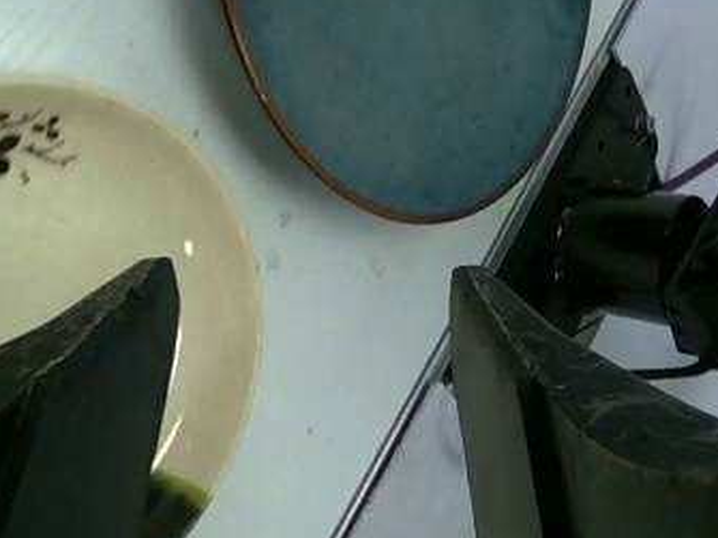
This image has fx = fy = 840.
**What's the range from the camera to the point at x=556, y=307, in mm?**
Around 415 mm.

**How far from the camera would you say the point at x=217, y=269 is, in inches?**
Around 10.2 in.

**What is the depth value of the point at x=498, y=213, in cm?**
Around 38.9 cm.

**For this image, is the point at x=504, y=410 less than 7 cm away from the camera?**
No.

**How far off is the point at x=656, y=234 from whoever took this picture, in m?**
Around 0.378 m.

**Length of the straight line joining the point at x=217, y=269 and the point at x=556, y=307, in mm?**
Around 210 mm.

